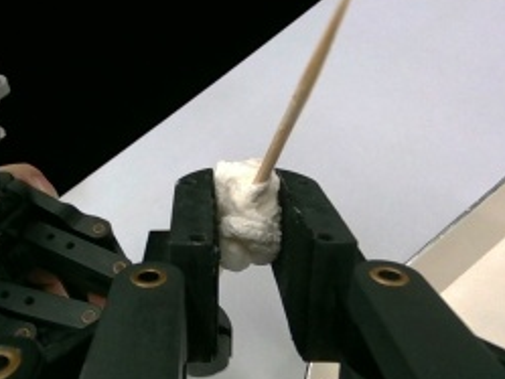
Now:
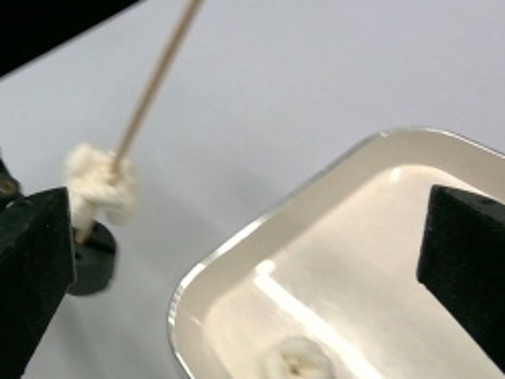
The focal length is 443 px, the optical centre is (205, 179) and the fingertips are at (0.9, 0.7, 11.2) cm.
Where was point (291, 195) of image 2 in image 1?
[431, 242]
